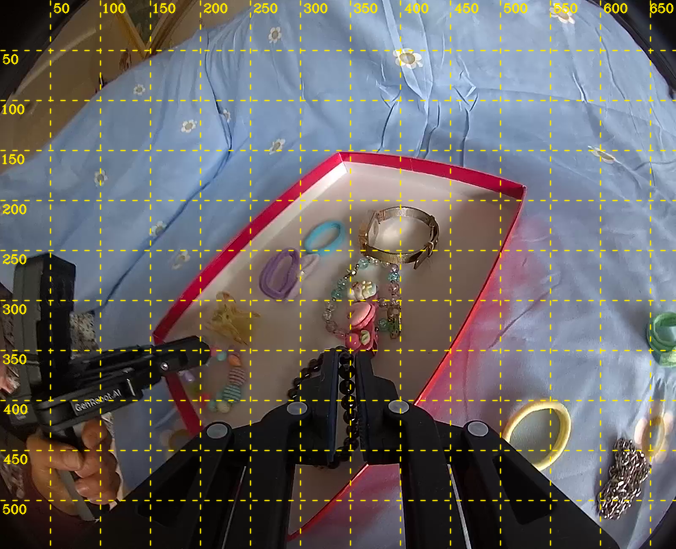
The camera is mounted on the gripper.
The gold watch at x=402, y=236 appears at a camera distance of 199 millimetres.
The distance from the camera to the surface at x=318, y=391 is 90 millimetres.
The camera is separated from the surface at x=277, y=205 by 250 millimetres.
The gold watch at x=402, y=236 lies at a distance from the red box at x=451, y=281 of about 59 millimetres.
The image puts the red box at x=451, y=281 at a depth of 159 millimetres.
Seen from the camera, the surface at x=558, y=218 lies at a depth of 156 millimetres.
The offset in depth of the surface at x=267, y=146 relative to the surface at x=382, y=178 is 250 millimetres.
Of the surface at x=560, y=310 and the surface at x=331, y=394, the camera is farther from the surface at x=560, y=310.
